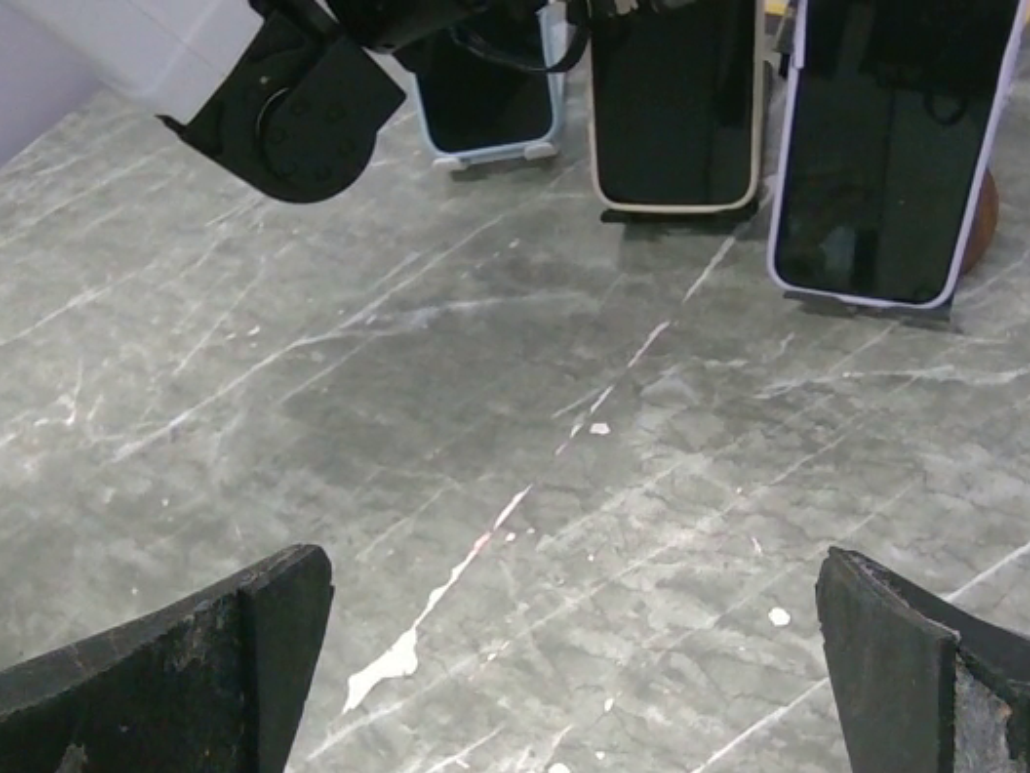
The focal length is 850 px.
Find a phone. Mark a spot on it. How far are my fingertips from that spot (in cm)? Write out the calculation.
Where the fingertips would meet: at (571, 571), depth ≈ 14.9 cm
Phone: at (902, 67), depth ≈ 30.0 cm
Ahead = object depth - fingertip depth = 30.0 - 14.9 = 15.1 cm
Right of the fingertips ≈ 11.2 cm
Down from the fingertips ≈ -16.0 cm
Straight-line distance = √(ahead² + right² + down²) = √(15.1² + 11.2² + (-16.0)²) = 24.7 cm
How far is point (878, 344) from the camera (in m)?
0.357
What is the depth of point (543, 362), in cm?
39.1
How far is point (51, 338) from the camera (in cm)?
47.7
